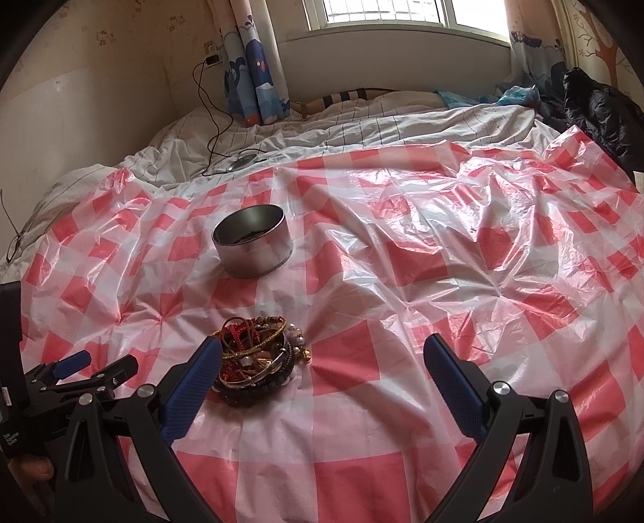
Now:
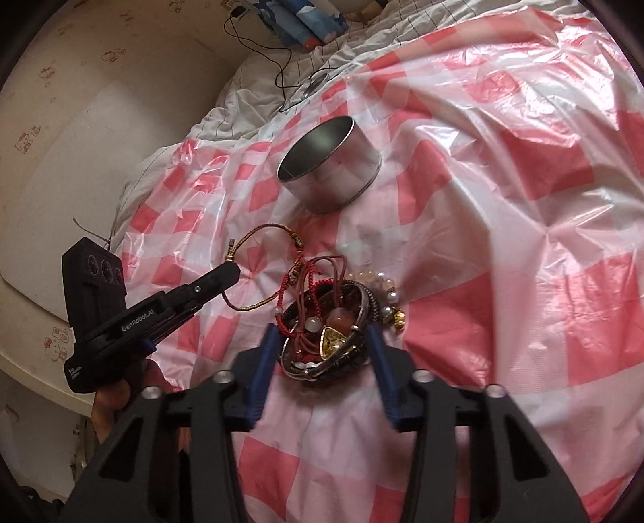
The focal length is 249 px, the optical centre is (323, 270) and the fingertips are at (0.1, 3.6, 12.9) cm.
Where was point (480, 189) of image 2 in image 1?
[365, 278]
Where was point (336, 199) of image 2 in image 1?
[256, 269]
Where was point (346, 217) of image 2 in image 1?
[264, 283]
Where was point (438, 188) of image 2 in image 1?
[338, 273]
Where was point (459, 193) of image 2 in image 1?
[353, 278]
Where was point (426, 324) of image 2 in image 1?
[325, 357]
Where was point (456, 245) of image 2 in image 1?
[347, 308]
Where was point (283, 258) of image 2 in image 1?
[203, 306]
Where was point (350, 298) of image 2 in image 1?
[269, 341]
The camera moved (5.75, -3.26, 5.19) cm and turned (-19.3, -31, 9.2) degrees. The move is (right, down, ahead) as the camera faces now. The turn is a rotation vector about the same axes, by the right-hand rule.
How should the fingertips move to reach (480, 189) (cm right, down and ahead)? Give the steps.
Match in image 1: (365, 278)
Lens distortion: too large to triangulate
Depth ≈ 11.2 cm
Right of the camera ≈ 8.7 cm
Down from the camera ≈ -4.5 cm
From the fingertips = (right, down, depth) - fingertips = (8.7, -4.5, 11.2) - (0.1, 3.6, 12.9) = (8.6, -8.1, -1.7) cm
Is that point where the fingertips would close? no
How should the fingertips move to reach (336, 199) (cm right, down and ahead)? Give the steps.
Match in image 1: (256, 269)
Lens distortion: small
With the camera's turn undone = (256, 269) rotated by (19.3, 31, -9.2) degrees = (388, 180)
Parallax in x = 388 - 336 = 52 px
Pixels from centre = 388 - 323 = 65 px
Depth = (focal length · move right - pixels from centre · move ahead) / parallax = (249 · 5.75 - 65 · 5.19) / 52 = (1431.75 - 337.35) / 52 = 1094.4 / 52 = 21.0 cm
Right of the camera = (x - centre x) · depth / focal length = (336 - 323) · 21.0 / 249 = 1.1 cm
Down from the camera = (y - centre y) · depth / focal length = (199 - 270) · 21.0 / 249 = -6.0 cm
From the fingertips = (right, down, depth) - fingertips = (1.1, -6.0, 21.0) - (0.1, 3.6, 12.9) = (1.0, -9.6, 8.1) cm
Is that point where the fingertips would close? no
